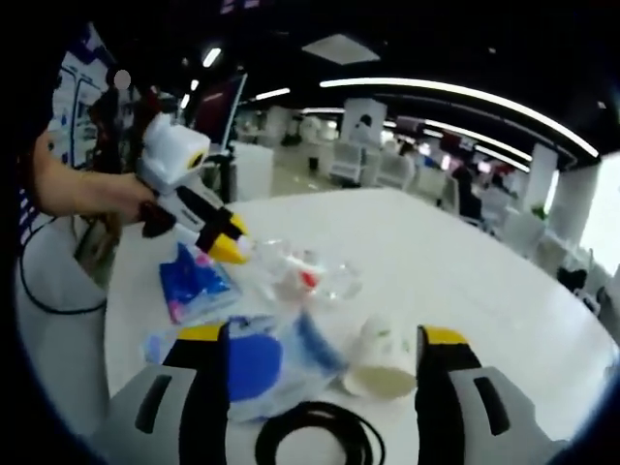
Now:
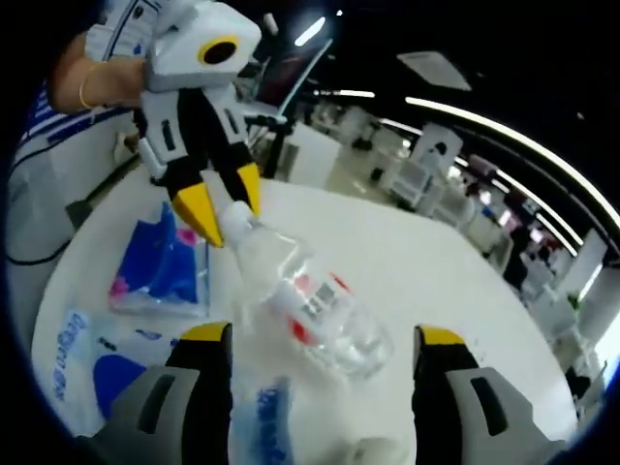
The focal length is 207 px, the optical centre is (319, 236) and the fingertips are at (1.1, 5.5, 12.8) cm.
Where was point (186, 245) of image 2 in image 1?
[202, 266]
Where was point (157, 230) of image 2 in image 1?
[179, 263]
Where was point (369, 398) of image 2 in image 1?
[361, 306]
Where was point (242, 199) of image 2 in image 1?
[240, 233]
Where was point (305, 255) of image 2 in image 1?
[288, 246]
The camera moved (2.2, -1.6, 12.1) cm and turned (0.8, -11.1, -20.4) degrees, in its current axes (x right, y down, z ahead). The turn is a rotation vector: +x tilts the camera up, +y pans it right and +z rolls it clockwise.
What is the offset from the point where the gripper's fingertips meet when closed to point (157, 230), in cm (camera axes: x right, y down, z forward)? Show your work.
Match in image 1: (179, 263)
Lens distortion: too large to triangulate
Depth by eye ≈ 18.7 cm
Right of the camera ≈ -19.1 cm
Down from the camera ≈ -0.7 cm
From the fingertips = (right, down, depth) - fingertips = (-19.1, -0.7, 18.7) - (1.1, 5.5, 12.8) = (-20.2, -6.2, 5.9) cm
Between the fingers? no
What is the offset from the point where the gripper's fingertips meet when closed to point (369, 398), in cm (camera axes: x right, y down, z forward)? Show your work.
Match in image 1: (361, 306)
Lens distortion: too large to triangulate
Depth by eye ≈ 14.2 cm
Right of the camera ≈ 4.6 cm
Down from the camera ≈ 15.0 cm
From the fingertips = (right, down, depth) - fingertips = (4.6, 15.0, 14.2) - (1.1, 5.5, 12.8) = (3.5, 9.5, 1.4) cm
Between the fingers? no
